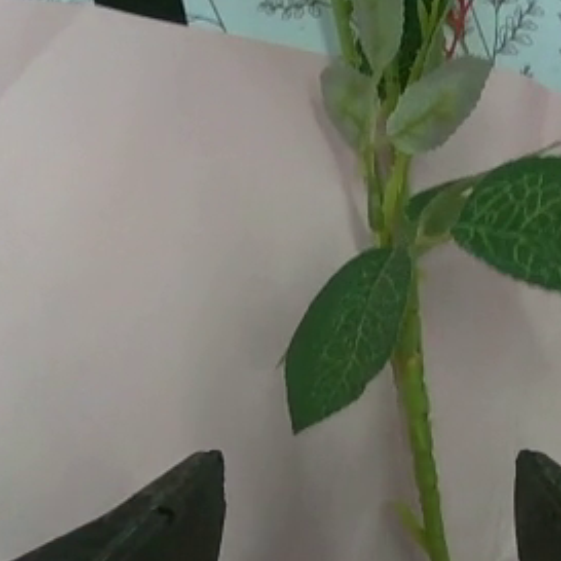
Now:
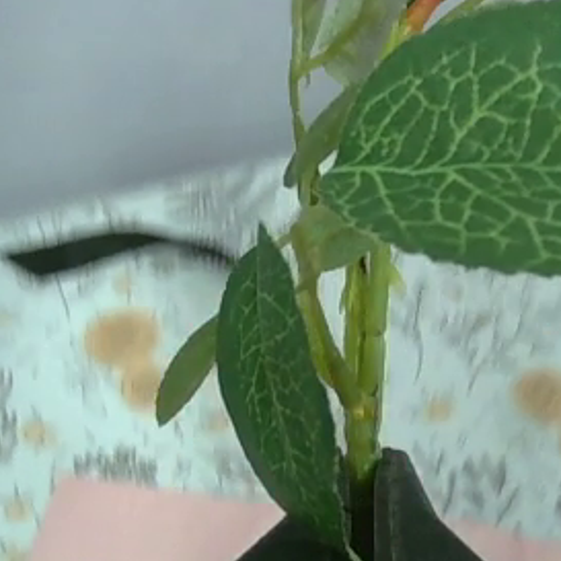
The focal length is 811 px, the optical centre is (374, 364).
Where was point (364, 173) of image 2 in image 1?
moved
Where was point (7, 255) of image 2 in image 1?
out of view
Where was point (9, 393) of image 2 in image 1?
out of view
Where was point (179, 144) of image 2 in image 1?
out of view
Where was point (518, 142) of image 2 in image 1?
moved
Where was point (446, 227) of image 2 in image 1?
moved
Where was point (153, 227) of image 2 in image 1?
out of view
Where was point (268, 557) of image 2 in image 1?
on the gripper
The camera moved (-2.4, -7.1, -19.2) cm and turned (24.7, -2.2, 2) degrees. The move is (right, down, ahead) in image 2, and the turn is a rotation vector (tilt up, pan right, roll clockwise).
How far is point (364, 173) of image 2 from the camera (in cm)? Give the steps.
Same point in image 1: it moved, so can't triangulate
Depth ≈ 8.2 cm
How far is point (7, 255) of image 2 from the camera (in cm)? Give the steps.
Same point in image 1: out of view, so can't triangulate
Depth ≈ 53.9 cm
